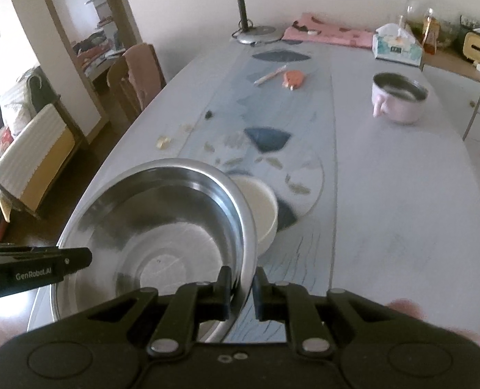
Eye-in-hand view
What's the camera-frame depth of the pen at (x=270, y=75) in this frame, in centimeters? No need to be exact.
About 63 centimeters from the camera.
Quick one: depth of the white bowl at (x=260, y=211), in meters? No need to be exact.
0.33 meters or so.
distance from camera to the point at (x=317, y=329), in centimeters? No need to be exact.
Around 6 centimeters.
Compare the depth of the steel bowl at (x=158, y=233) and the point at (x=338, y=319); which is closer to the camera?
The point at (x=338, y=319).
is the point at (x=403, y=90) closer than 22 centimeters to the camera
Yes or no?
No.
